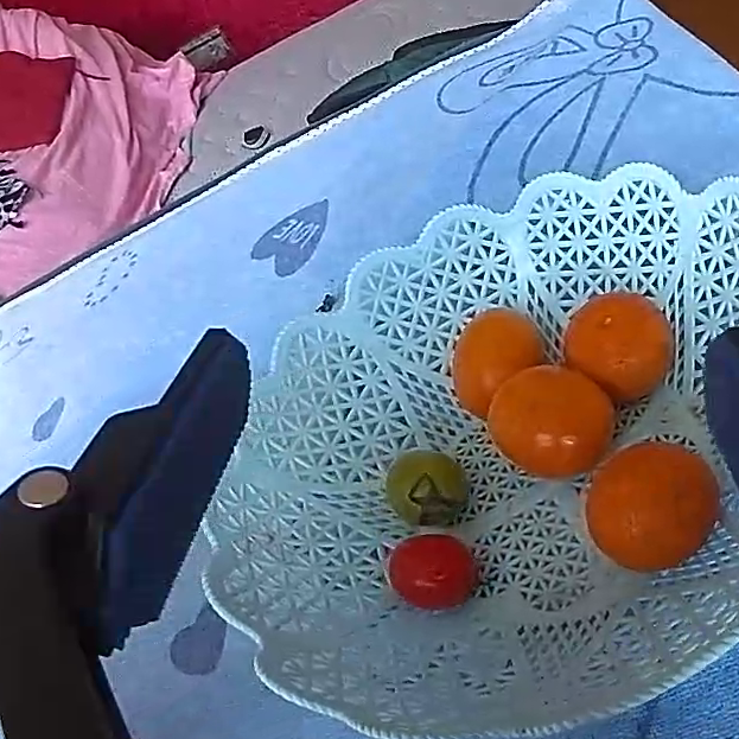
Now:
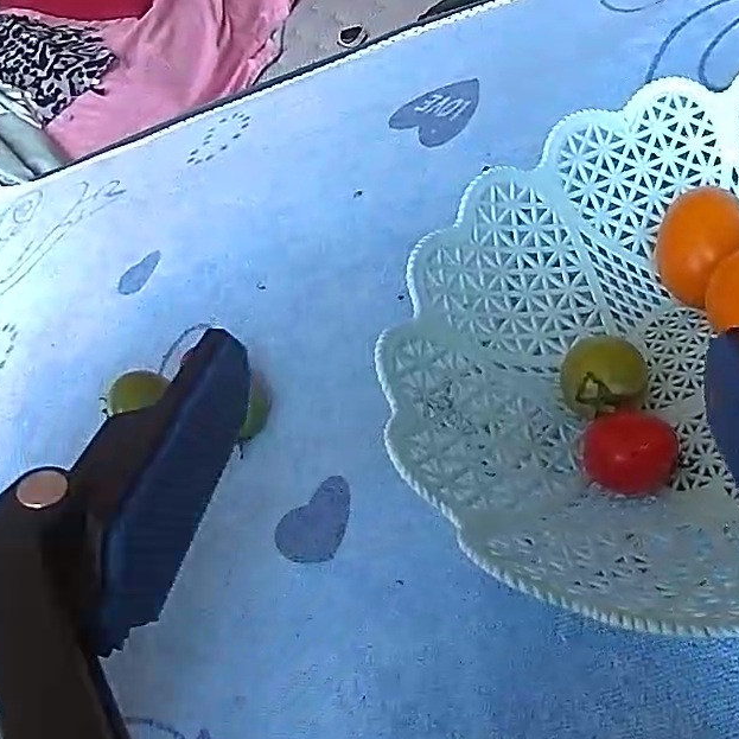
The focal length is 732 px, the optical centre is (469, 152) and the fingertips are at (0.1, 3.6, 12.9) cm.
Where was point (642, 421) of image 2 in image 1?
[441, 540]
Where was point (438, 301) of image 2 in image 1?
[257, 446]
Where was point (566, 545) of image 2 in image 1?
[367, 659]
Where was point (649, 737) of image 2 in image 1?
out of view
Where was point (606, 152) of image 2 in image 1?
[405, 284]
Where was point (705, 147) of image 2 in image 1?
[499, 266]
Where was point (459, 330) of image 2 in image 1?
[280, 469]
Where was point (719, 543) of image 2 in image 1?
[514, 645]
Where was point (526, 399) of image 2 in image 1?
[346, 525]
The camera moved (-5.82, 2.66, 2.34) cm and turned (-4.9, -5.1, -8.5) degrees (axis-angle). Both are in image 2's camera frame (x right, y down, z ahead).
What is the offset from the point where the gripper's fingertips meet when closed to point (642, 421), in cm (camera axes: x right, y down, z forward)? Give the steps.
Same point in image 1: (441, 540)
Lens distortion: too large to triangulate
Depth ≈ 19.2 cm
Right of the camera ≈ 4.9 cm
Down from the camera ≈ 7.6 cm
From the fingertips = (right, down, depth) − fingertips = (4.9, 7.6, 19.2) − (0.1, 3.6, 12.9) = (4.8, 4.0, 6.3) cm
Between the fingers? no
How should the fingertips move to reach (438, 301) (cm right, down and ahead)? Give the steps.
Same point in image 1: (257, 446)
Lens distortion: too large to triangulate
Depth ≈ 23.4 cm
Right of the camera = (x − centre x) × depth / focal length = (438 − 469) × 23.4 / 732 = -1.0 cm
Down from the camera = (y − centre y) × depth / focal length = (301 − 152) × 23.4 / 732 = 4.8 cm
From the fingertips = (right, down, depth) − fingertips = (-1.0, 4.8, 23.4) − (0.1, 3.6, 12.9) = (-1.1, 1.2, 10.5) cm
Between the fingers? no
